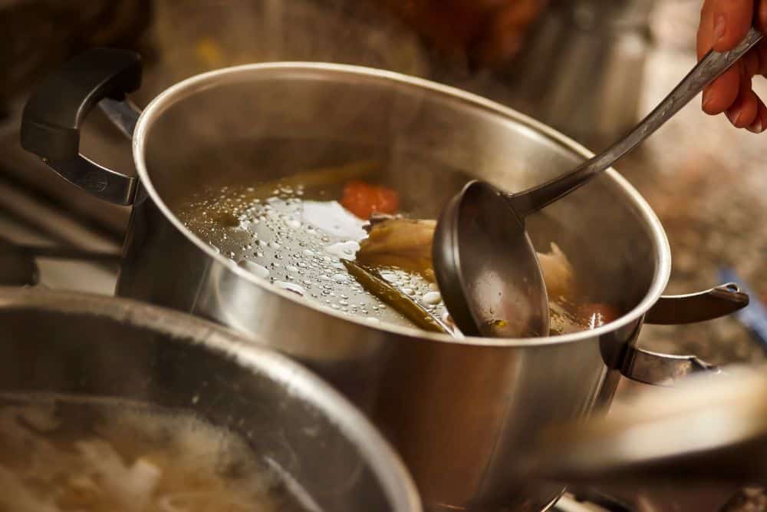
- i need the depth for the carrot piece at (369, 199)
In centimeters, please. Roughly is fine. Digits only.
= 65
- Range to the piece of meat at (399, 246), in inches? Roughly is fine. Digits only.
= 24
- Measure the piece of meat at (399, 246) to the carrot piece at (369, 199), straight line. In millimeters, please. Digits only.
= 51
